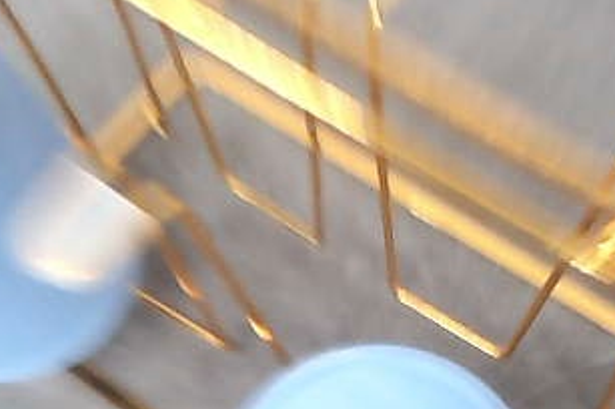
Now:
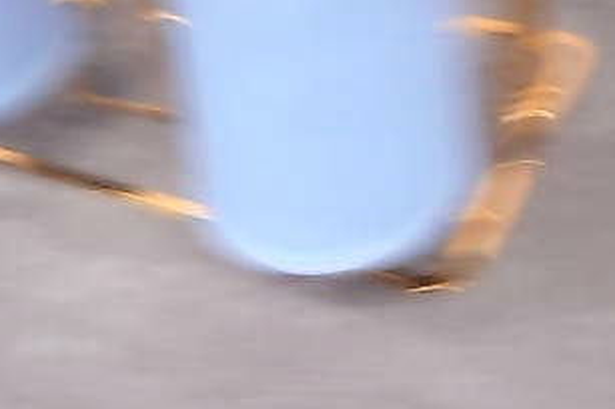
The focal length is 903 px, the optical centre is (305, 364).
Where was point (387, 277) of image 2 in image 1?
out of view
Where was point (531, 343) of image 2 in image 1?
out of view
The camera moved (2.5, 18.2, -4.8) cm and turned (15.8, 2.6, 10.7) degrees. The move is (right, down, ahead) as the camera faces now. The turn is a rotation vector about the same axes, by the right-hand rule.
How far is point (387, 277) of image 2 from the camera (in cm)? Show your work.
In image 1: out of view, so can't triangulate
Depth by eye: about 30.0 cm
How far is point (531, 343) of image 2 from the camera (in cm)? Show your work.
In image 1: out of view, so can't triangulate
Depth by eye: about 27.7 cm
